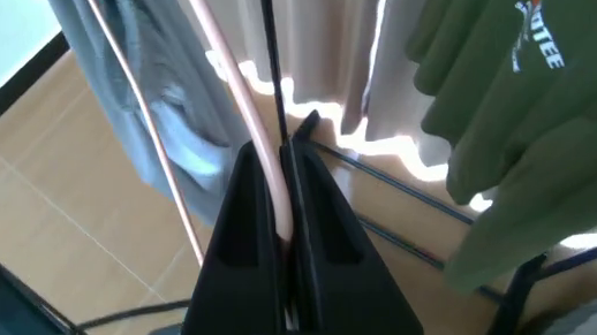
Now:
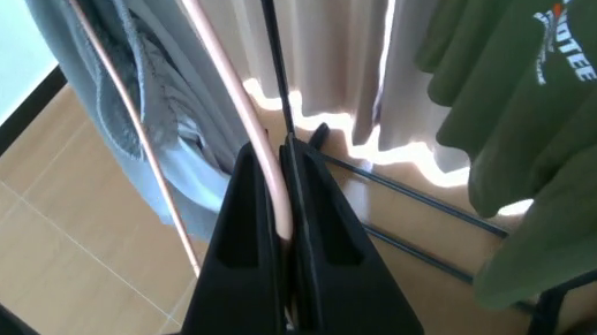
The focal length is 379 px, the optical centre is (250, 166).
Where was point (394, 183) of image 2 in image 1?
[379, 172]
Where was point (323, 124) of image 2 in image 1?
[313, 112]
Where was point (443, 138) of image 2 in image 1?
[427, 126]
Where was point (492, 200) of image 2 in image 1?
[467, 186]
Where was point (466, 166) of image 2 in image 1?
[447, 158]
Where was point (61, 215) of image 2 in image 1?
[50, 186]
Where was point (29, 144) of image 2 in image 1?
[22, 114]
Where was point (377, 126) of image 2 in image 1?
[365, 116]
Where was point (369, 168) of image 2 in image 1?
[355, 157]
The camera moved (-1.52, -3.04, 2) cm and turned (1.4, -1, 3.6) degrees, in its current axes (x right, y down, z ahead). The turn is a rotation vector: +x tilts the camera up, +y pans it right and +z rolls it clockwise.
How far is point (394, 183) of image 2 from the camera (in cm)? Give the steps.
Match in image 1: (379, 172)
Lens distortion: small
Corrected for the turn = (379, 172) rotated by (-1.4, 1, -3.6) degrees = (387, 173)
Disparity in y = 173 − 183 = -10 px
Pixels from centre = 173 − 166 = 7 px
Depth = (focal length × move down − pixels from centre × move ahead) ÷ disparity = (379 × (-3.04) − 7 × 2) ÷ (-10) = (-1152.16 − 14) ÷ (-10) = -1166.16 ÷ (-10) = 116.6 cm
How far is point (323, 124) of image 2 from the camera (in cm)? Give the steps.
Match in image 1: (313, 112)
Lens distortion: small
Corrected for the turn = (313, 112) rotated by (-1.4, 1, -3.6) degrees = (316, 117)
Disparity in x = 316 − 323 = -7 px, too small to triangulate
Estimated depth ≈ 131.5 cm
